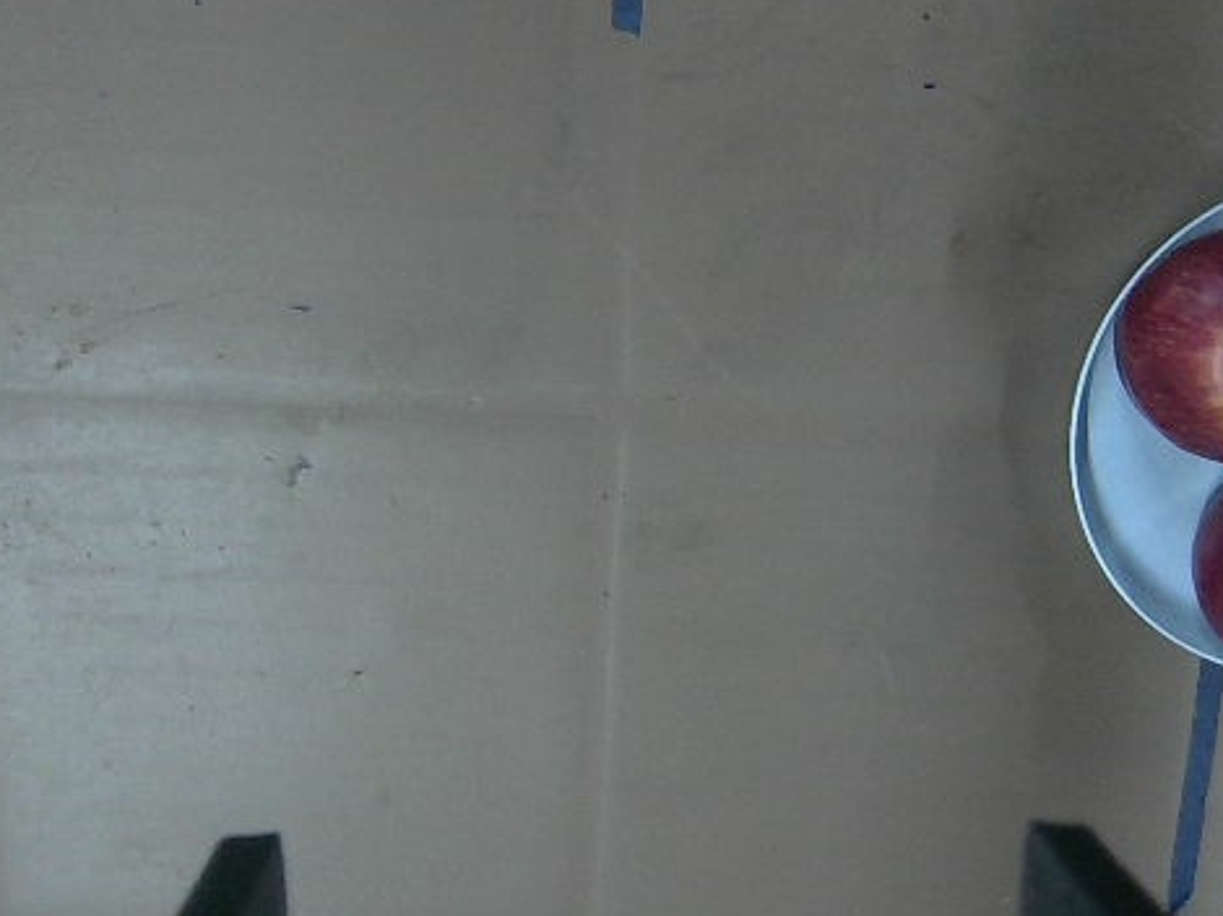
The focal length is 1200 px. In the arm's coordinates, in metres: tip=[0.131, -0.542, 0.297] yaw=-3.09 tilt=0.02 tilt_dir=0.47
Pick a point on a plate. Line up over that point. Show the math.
Plate: pixel (1143, 487)
Where the gripper would land: (608, 496)
Gap right in the picture ≈ 0.199 m
Gap up in the picture ≈ 0.001 m
Picture right, in the arm's axes = (cos(yaw), sin(yaw)) = (cos(-3.09), sin(-3.09)) = (-0.999, -0.052)
Picture up, in the arm's axes = (-sin(yaw), cos(yaw)) = (0.052, -0.999)
Move = gap right × picture right + gap up × picture up = 0.199 × (-0.999, -0.052) + 0.001 × (0.052, -0.999) = (-0.199, -0.011) m
Goal = tip + move = (0.131, -0.542) + (-0.199, -0.011) = (-0.068, -0.553) m
Distance to move = √((-0.199)² + (-0.011)²) = 0.199 m
Already lined up (within 0.02 m)? 0.199 ≥ 0.02, so no
